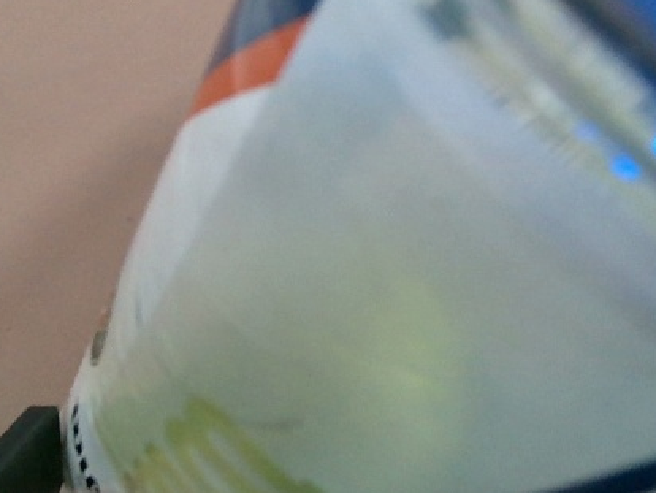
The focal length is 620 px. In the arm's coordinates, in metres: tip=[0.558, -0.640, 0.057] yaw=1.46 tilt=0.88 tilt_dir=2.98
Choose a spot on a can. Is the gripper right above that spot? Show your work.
Can: pixel (439, 225)
Spot straight below the gripper: (246, 448)
Error right in the image: about 0.023 m
Error up in the image: about -0.024 m (as if seen from straight overhead; perspective puts the point's pixel above the landing spot)
Image right, in the arm's axes = (cos(yaw), sin(yaw)) = (cos(1.46), sin(1.46)) = (0.111, 0.994)
Image up, in the arm's axes = (-sin(yaw), cos(yaw)) = (-0.994, 0.111)
Move = error right * image right + error up * image up = 0.023 * (0.111, 0.994) + (-0.024) * (-0.994, 0.111) = (0.026, 0.020) m
Goal = tip + move = (0.558, -0.640) + (0.026, 0.020) = (0.584, -0.620) m
Length of the move = sqrt(0.026^2 + 0.020^2) = 0.033 m
Lined up (within 0.02 m)? 0.033 >= 0.02, so no
